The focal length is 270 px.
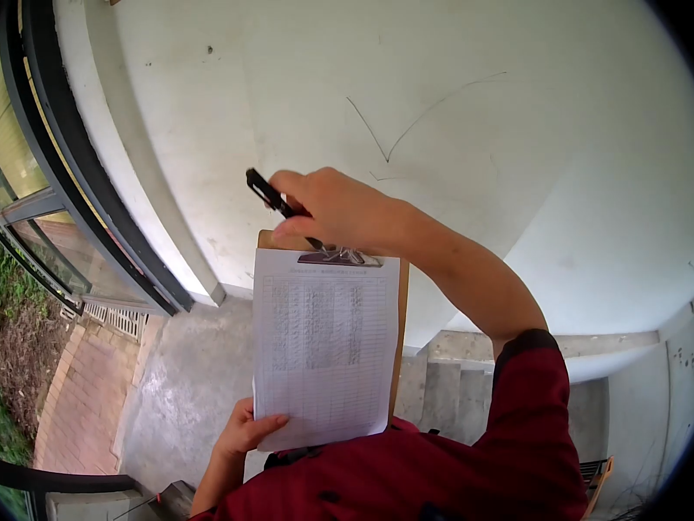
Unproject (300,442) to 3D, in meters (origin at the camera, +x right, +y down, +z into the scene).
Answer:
(-0.065, 0.278, 0.334)

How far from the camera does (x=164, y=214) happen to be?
3.149 ft

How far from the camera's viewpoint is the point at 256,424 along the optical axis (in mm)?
297

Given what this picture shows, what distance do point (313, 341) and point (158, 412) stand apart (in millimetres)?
1553

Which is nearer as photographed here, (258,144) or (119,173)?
(258,144)

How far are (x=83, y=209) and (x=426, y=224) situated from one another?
1.274m

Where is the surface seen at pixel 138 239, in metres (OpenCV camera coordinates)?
(-1.037, -0.100, 1.034)

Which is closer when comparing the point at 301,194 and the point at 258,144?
the point at 301,194

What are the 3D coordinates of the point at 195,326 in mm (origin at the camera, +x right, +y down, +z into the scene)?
(-1005, 452, 1545)

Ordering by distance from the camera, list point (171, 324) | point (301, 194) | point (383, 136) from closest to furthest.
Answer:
point (301, 194) → point (383, 136) → point (171, 324)

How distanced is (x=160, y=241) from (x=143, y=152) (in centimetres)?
47.4

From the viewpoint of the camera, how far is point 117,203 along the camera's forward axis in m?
0.824

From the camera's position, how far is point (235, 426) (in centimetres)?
29.6

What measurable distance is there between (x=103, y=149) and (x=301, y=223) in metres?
0.996

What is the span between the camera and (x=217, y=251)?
4.113 ft

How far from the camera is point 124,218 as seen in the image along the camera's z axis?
0.890 m

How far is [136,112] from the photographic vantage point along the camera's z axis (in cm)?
61.6

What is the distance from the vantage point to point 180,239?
3.657 ft

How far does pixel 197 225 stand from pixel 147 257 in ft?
1.269

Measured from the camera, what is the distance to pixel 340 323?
359mm

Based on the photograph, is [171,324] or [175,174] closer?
[175,174]

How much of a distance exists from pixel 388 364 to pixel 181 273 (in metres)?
1.397

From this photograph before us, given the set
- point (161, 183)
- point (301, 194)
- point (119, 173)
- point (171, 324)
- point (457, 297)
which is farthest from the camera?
point (171, 324)
